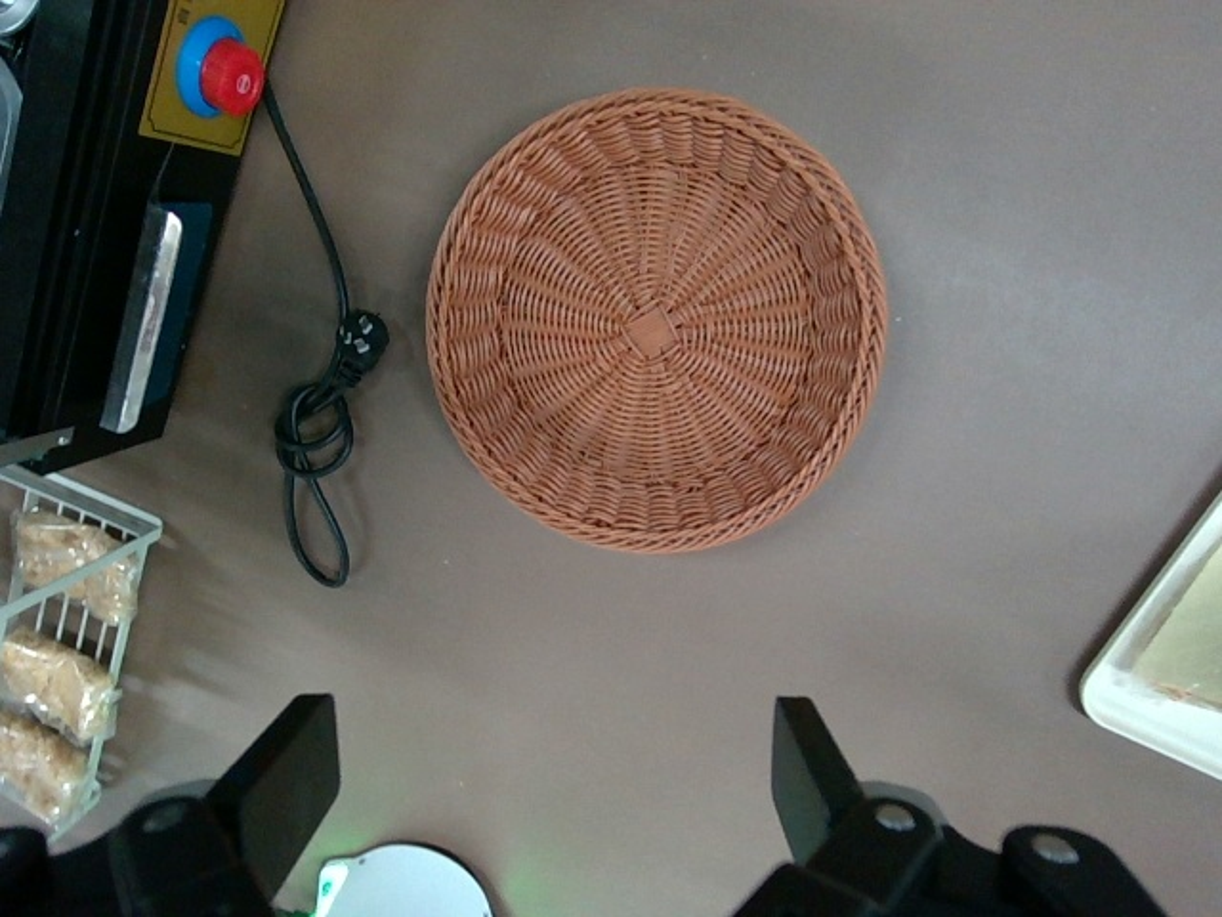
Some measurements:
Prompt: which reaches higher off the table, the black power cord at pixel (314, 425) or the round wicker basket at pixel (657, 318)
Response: The round wicker basket

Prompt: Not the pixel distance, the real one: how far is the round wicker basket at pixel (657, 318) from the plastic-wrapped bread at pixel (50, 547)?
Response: 53.2 centimeters

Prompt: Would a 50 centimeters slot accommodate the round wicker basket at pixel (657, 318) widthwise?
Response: Yes

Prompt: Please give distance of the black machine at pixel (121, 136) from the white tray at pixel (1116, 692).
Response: 75.5 centimeters

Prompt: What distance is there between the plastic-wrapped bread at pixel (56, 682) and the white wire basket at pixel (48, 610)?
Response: 6.5 centimeters

